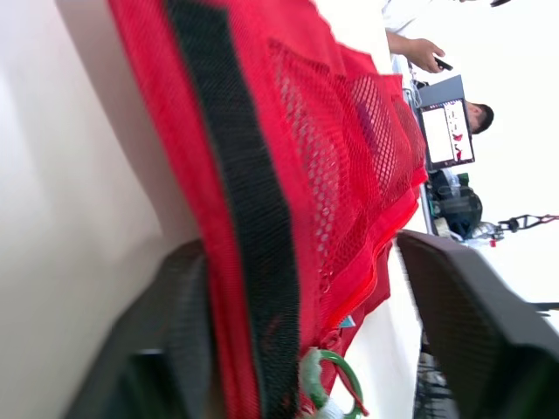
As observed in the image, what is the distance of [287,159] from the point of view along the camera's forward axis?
0.10m

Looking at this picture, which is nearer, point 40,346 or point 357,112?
point 40,346

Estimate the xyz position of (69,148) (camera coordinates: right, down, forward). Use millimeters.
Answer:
(-45, -14, 71)

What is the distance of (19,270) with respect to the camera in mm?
61

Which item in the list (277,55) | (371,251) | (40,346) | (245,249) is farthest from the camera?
(371,251)

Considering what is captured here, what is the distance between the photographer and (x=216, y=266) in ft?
0.27

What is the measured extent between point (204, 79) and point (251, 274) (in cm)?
4.9

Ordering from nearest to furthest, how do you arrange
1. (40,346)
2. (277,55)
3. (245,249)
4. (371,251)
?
(40,346), (245,249), (277,55), (371,251)

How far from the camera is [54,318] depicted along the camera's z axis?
0.06 m

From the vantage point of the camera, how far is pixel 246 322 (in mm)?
83

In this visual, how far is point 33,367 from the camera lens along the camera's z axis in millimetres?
61

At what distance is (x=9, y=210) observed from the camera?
0.06 meters

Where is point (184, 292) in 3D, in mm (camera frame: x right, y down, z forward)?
(-21, 17, 72)

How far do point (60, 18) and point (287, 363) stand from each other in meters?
0.10

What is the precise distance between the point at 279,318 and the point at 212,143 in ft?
0.16

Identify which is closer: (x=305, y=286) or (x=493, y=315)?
(x=493, y=315)

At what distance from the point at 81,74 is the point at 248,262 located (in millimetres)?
57

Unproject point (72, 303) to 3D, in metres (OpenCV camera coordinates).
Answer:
(-0.042, 0.018, 0.067)

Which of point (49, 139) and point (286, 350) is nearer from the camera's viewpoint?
point (49, 139)

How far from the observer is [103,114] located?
7.7 cm

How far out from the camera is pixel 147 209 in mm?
80

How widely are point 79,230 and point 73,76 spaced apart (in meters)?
0.03

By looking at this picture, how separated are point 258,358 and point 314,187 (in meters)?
0.06
